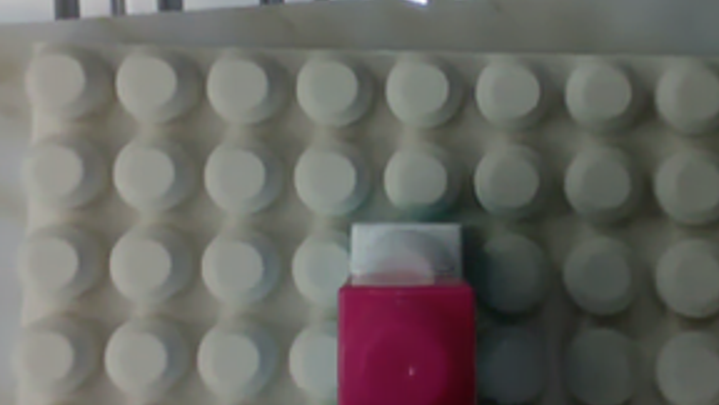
> How far apart are the spot at pixel 146,321 and the spot at pixel 697,146 in real space, point to point (cm)?
20.3
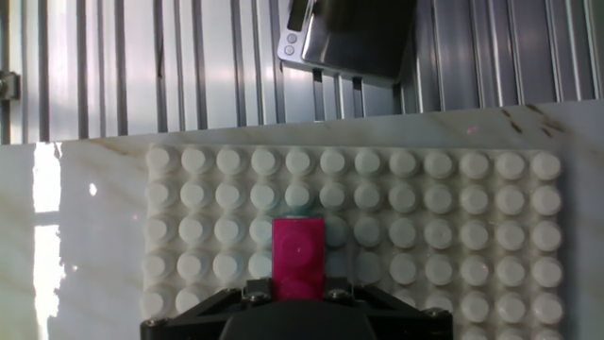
> How far apart are the spot at pixel 458,321 and the spot at pixel 62,297 in real space, point to point (cm)?
37.6
